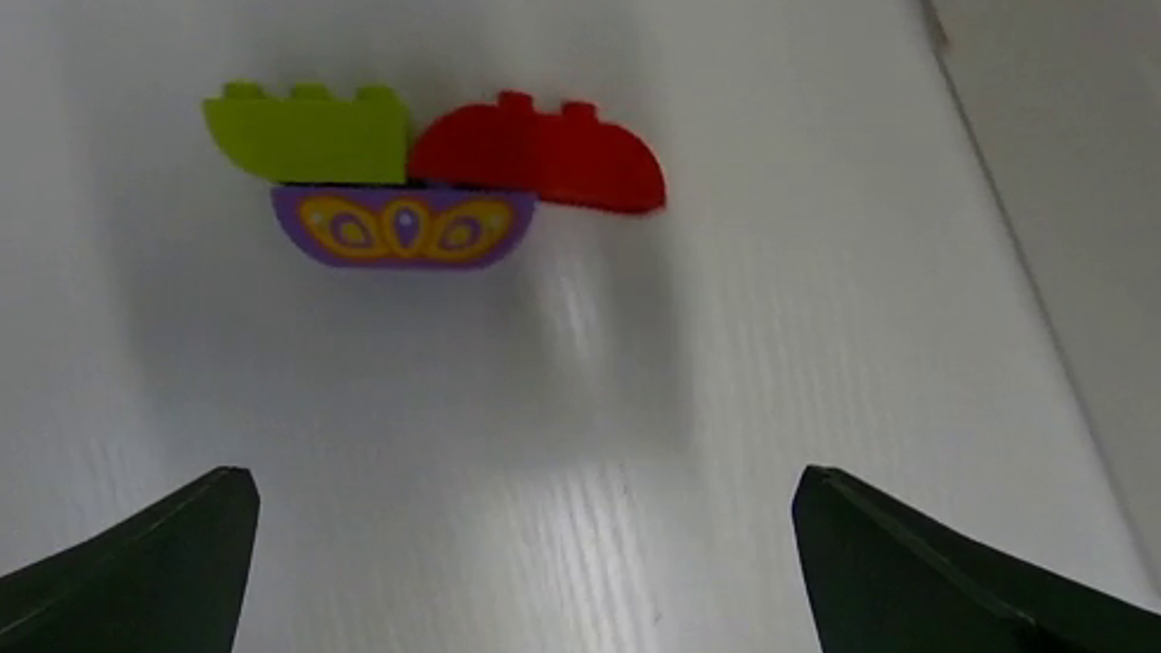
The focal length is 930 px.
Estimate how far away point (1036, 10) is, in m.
0.209
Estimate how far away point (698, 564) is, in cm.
26.6
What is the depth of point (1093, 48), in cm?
19.5
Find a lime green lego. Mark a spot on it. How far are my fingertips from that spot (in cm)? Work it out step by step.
Where the fingertips would meet: at (522, 499), depth: about 14.9 cm
Lime green lego: at (310, 138), depth: about 22.0 cm
Ahead = object depth - fingertip depth = 22.0 - 14.9 = 7.1 cm
Right of the fingertips: about -5.1 cm
Down from the fingertips: about -7.5 cm
Distance = sqrt(ahead^2 + right^2 + down^2) = sqrt(7.1^2 + (-5.1)^2 + (-7.5)^2) = 11.5 cm
